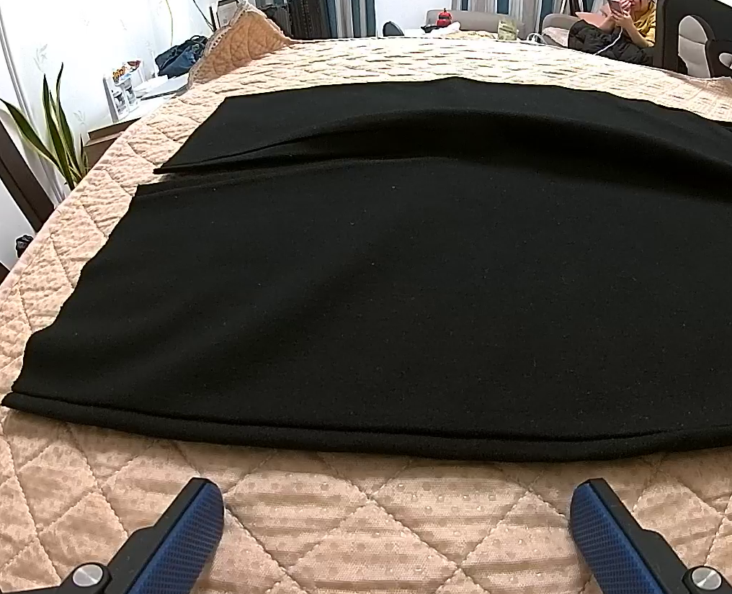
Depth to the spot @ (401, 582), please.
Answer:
From where the picture was taken, the spot @ (401, 582) is about 9.2 cm away.
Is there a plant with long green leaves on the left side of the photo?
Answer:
Yes, a plant with long, upright green leaves is on the left.
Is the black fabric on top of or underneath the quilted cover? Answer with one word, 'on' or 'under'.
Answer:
On
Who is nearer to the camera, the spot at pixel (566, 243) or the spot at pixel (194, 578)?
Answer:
Looking at the spot at pixel (566, 243) and the spot at pixel (194, 578), the camera sits closer to the spot at pixel (194, 578).
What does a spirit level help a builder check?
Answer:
Whether a surface is level or plumb
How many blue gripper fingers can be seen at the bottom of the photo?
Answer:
There are two blue gripper fingers.
